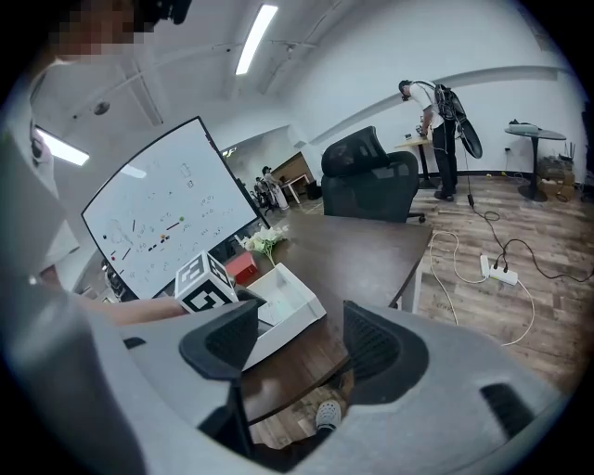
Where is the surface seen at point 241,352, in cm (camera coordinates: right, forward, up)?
(-3.5, 6.8, -7.4)

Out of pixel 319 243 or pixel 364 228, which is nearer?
pixel 364 228

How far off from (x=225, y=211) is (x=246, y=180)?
3.70 meters

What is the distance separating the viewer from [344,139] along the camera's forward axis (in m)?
0.55

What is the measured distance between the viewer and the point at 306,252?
462mm

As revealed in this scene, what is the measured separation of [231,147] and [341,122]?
237.5 centimetres

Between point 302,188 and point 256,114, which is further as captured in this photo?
point 302,188

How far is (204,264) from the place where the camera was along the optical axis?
0.17 m

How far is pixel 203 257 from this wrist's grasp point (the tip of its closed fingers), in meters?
0.16

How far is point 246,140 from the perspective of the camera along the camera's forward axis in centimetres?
276.3

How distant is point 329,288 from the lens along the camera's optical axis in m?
0.30

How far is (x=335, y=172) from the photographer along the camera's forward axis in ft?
2.12

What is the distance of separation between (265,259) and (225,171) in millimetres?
733

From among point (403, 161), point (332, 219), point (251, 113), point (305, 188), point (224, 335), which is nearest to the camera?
point (224, 335)

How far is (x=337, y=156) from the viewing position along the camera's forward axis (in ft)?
1.96

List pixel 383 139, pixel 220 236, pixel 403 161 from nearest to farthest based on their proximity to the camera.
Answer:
1. pixel 403 161
2. pixel 220 236
3. pixel 383 139

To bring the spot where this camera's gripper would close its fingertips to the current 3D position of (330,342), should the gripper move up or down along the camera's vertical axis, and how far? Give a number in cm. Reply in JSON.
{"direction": "down", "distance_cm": 13.1}

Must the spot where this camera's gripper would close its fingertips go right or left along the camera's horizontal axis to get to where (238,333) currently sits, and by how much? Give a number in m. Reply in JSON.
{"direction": "left", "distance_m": 0.027}

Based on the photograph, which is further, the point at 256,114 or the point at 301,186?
the point at 301,186

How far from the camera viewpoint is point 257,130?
9.118ft

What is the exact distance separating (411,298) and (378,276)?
0.28 metres

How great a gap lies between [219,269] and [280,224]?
2.164ft

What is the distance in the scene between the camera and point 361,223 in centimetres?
45.0

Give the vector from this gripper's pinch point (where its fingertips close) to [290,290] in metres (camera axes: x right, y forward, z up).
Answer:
(-0.010, 0.224, -0.090)

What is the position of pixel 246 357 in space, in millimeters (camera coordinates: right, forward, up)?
(-34, 72, -83)

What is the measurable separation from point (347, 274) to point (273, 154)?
494.0cm

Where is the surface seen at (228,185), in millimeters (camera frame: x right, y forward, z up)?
(-487, 901, 337)
